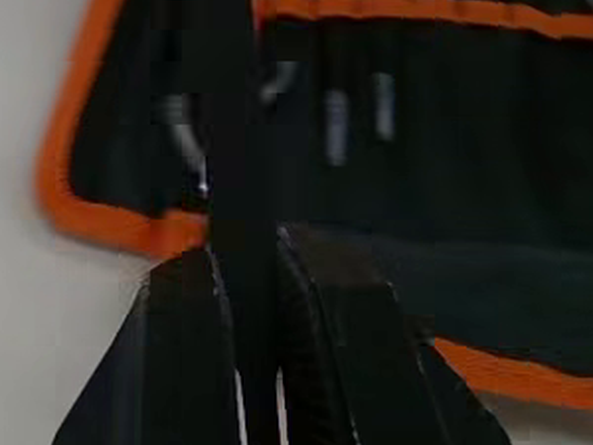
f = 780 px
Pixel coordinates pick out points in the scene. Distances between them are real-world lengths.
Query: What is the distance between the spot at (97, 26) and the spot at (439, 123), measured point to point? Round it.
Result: 11 centimeters
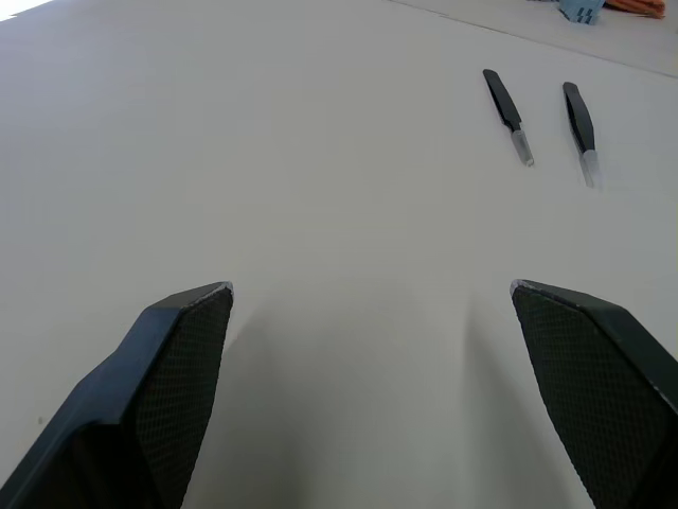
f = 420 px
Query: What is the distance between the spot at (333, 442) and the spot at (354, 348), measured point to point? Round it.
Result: 3 centimeters
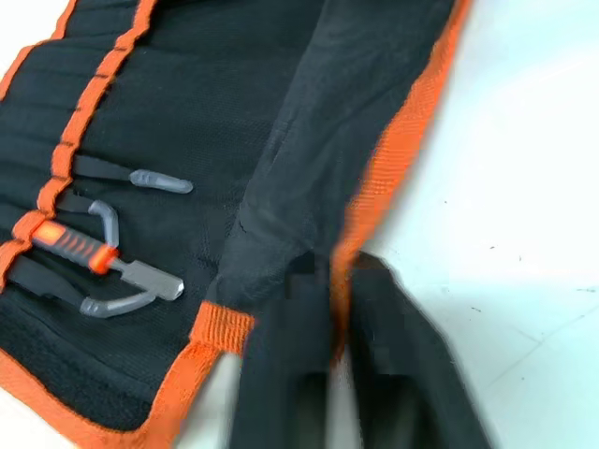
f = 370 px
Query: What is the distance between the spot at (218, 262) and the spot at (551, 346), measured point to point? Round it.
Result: 9 centimeters
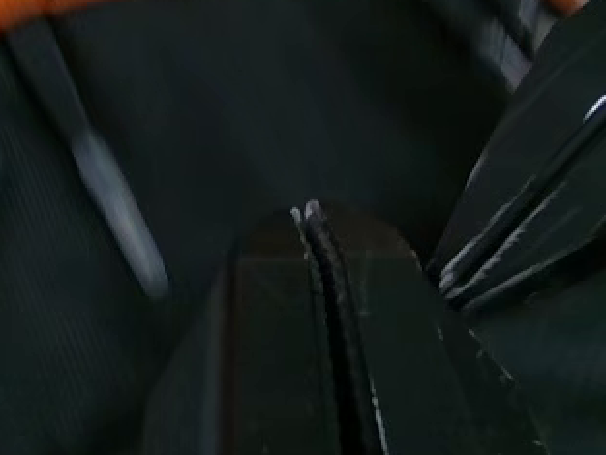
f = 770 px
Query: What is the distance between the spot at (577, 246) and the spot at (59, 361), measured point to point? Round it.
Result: 7 centimeters
